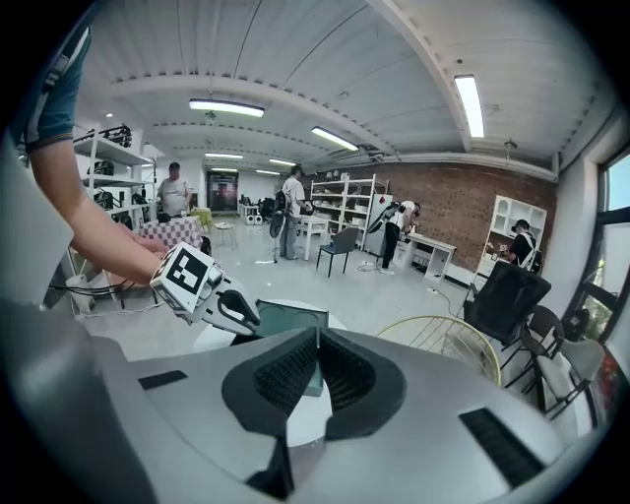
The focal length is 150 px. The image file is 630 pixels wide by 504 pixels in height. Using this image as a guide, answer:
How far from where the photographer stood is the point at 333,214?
4.914 m

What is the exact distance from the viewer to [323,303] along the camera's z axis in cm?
170.2

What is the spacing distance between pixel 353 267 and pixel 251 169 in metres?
5.214

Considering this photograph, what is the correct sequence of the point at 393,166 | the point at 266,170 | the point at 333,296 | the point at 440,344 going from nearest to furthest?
the point at 440,344 → the point at 333,296 → the point at 393,166 → the point at 266,170

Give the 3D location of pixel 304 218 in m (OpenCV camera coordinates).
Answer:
(-0.260, -0.618, 2.732)

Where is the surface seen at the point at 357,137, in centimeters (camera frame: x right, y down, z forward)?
(92.5, -267.9, 292.7)

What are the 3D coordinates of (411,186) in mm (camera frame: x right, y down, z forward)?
(2338, -1613, 3180)

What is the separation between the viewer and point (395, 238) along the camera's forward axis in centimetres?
254.4

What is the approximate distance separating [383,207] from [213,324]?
12.179 ft

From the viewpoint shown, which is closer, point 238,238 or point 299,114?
point 299,114

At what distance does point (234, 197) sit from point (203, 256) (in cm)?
628.4

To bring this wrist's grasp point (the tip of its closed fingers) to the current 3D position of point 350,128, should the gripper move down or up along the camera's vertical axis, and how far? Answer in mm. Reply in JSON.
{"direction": "up", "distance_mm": 2559}

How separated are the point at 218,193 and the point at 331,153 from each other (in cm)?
450.9

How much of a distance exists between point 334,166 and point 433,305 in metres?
5.177

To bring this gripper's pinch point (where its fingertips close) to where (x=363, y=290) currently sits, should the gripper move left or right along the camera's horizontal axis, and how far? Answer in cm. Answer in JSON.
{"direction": "right", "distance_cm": 66.1}

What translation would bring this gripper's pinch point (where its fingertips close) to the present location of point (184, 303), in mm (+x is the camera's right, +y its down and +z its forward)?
(-177, 20, 49)

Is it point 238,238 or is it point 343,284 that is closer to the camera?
point 343,284

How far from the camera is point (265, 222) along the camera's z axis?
598.9cm

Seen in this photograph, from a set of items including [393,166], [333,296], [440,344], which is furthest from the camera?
[393,166]

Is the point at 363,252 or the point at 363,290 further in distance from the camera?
the point at 363,252

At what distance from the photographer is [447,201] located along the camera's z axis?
100.82 inches

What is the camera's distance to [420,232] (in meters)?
3.191

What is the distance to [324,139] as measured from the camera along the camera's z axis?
345.2 cm

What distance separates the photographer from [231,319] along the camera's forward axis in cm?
22.7

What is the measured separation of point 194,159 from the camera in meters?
4.128

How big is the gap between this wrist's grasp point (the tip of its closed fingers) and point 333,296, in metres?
1.829

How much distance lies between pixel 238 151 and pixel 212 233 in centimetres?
323.7
